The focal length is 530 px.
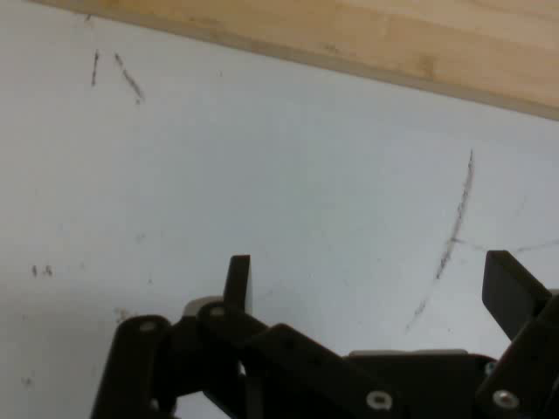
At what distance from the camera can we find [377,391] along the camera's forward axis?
0.319 feet

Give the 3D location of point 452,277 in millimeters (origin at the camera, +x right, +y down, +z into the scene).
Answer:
(96, 38, 295)

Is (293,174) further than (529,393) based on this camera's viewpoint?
Yes

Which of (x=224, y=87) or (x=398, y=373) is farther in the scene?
(x=224, y=87)

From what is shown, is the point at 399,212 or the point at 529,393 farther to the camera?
the point at 399,212

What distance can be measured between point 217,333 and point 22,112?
0.240 m

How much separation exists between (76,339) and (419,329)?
179mm

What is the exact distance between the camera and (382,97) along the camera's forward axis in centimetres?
32.3

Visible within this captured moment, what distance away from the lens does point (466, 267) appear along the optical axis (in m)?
0.297

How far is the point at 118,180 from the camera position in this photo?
298mm

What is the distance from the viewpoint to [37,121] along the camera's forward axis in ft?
1.000

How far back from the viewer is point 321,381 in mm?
101

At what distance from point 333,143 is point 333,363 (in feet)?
0.721

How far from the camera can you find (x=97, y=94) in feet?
1.023

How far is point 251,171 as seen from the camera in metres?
0.305

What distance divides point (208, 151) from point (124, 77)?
6.8 cm

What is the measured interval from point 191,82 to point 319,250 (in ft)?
0.416

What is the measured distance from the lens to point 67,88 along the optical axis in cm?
31.2

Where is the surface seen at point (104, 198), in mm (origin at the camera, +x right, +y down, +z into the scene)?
(-97, -6, 295)

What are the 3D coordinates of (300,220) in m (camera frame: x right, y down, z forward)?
(0.012, 0.007, 0.299)

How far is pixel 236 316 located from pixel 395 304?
17.5 cm
